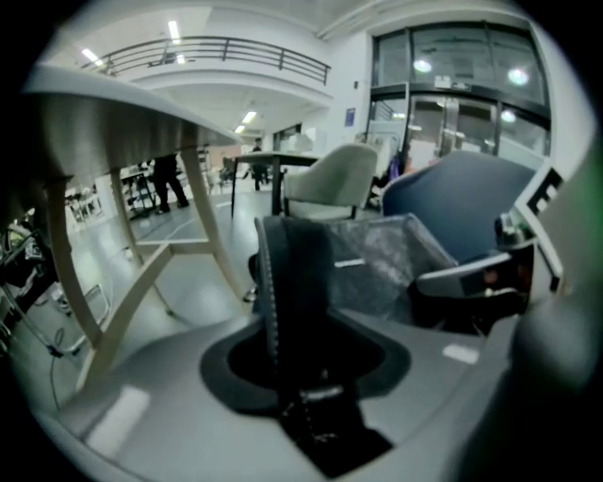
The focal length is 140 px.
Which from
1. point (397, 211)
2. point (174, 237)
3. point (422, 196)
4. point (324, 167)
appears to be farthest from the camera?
point (174, 237)

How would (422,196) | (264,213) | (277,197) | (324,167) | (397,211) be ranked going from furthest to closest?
1. (264,213)
2. (277,197)
3. (324,167)
4. (397,211)
5. (422,196)

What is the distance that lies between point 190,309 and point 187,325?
10.2 centimetres

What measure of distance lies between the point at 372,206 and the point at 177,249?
3.066m

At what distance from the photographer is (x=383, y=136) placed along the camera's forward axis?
2.126 meters

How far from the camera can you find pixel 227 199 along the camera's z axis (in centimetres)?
247.8

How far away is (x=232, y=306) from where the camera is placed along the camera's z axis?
2.302 ft

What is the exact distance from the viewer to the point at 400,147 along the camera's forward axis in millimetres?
2095

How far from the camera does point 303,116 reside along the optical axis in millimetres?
3906

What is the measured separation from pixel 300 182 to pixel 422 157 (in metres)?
2.856

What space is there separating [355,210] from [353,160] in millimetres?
442

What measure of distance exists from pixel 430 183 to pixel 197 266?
1.317 m

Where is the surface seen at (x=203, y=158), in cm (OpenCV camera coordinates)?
(-236.2, -200.3, 271.8)

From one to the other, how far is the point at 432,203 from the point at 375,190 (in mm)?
2574

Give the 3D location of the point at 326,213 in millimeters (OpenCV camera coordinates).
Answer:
(134, -161, 781)

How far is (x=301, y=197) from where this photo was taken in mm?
594

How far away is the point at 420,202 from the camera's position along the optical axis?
0.287m

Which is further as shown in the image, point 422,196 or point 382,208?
point 382,208

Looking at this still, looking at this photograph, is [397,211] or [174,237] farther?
[174,237]

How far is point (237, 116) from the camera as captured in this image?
3.823 m

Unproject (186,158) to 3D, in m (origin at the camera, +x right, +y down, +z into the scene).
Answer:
(-0.300, -0.215, 0.274)

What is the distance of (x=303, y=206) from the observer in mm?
742
